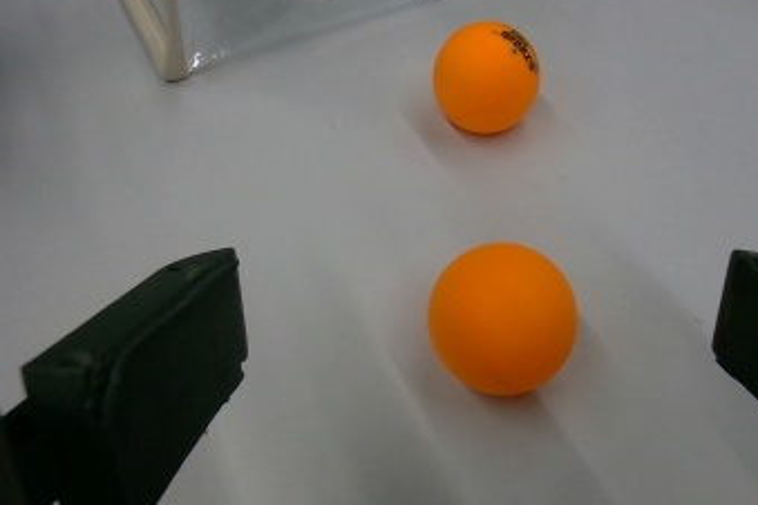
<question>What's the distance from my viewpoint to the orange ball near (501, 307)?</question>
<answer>114 mm</answer>
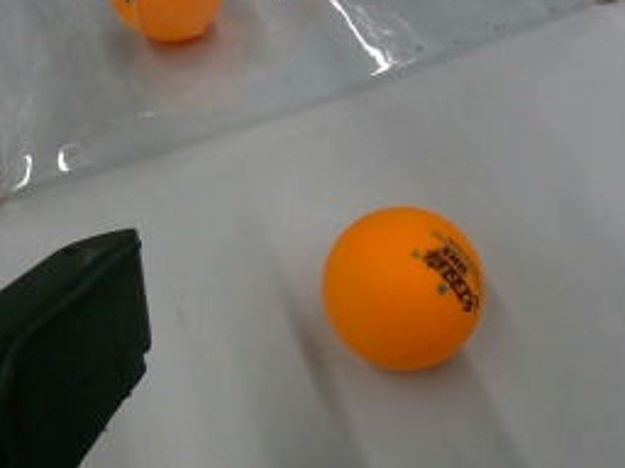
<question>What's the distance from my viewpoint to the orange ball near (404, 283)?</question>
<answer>113 mm</answer>
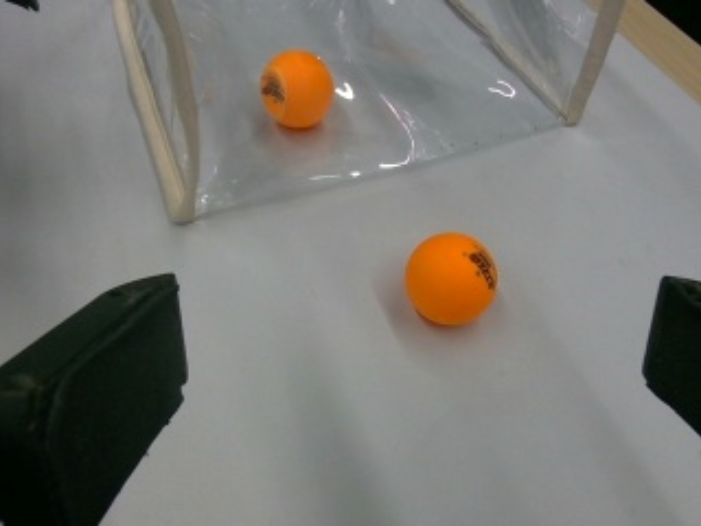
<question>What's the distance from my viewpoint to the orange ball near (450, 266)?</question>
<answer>190 mm</answer>
